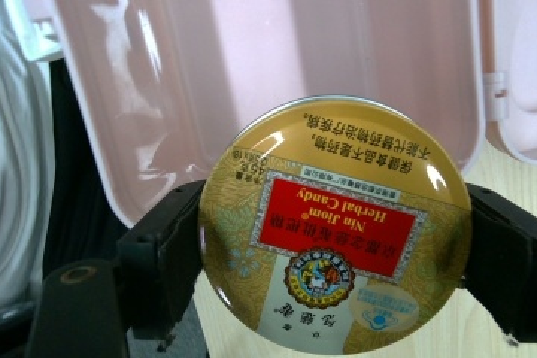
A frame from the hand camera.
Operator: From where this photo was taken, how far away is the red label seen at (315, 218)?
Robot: approximately 7.0 cm
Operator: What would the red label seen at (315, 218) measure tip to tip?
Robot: approximately 3.1 cm
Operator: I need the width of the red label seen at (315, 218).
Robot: approximately 1.2 cm
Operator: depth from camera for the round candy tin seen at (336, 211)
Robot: approximately 6.9 cm
